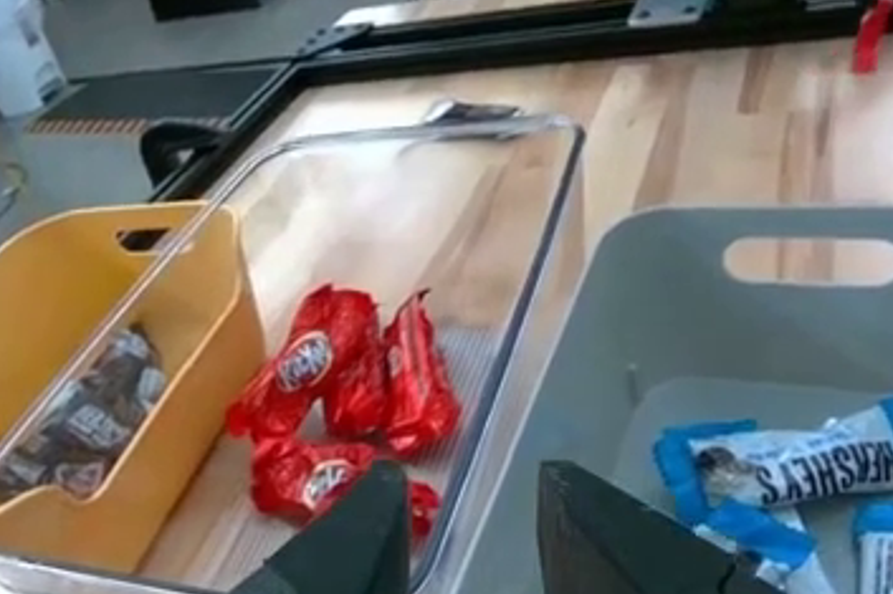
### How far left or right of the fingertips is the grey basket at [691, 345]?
The side offset from the fingertips to the grey basket at [691, 345] works out to 10.5 cm to the right.

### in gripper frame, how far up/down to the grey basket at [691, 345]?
For the arm to point straight at the grey basket at [691, 345], its up/down shift in the gripper's frame is 5.4 cm down.

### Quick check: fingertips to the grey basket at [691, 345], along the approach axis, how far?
The fingertips would draw level with the grey basket at [691, 345] after a forward move of 21.1 cm.

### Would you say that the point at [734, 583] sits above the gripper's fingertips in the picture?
No.

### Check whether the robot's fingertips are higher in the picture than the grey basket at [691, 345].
No.

